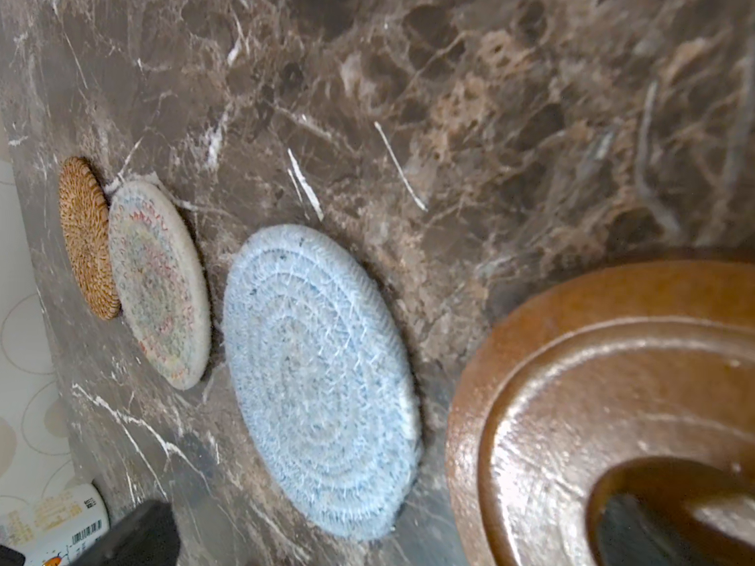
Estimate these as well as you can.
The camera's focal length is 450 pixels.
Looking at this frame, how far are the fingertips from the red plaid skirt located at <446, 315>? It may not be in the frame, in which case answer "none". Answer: none
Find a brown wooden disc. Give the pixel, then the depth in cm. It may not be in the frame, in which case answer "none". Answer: <723, 367>, 7.3 cm
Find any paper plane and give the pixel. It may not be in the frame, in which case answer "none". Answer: none
